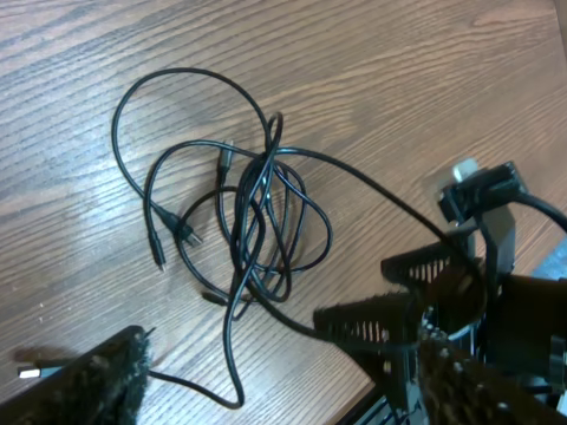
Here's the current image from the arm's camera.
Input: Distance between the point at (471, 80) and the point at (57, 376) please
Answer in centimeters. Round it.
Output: 63
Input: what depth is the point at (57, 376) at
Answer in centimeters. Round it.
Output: 7
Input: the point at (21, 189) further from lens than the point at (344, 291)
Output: no
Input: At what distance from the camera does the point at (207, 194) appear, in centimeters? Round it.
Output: 36
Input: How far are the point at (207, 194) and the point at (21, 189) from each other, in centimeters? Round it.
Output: 15
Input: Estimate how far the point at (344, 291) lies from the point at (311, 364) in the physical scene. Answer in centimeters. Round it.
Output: 9
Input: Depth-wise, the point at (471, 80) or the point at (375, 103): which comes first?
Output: point at (375, 103)
